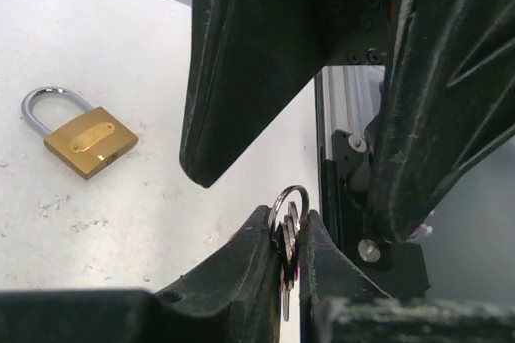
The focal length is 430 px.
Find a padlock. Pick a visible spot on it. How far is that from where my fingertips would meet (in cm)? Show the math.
Where the fingertips would meet: pixel (289, 216), depth ≈ 14.9 cm
Padlock: pixel (93, 139), depth ≈ 40.3 cm
Forward = object depth − fingertip depth = 40.3 − 14.9 = 25.4 cm
Right of the fingertips ≈ -19.3 cm
Down from the fingertips ≈ -4.3 cm
Distance = √(forward² + right² + down²) = √(25.4² + (-19.3)² + (-4.3)²) = 32.2 cm
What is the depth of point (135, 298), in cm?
3.5
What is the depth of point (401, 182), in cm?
9.2
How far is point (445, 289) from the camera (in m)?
0.537
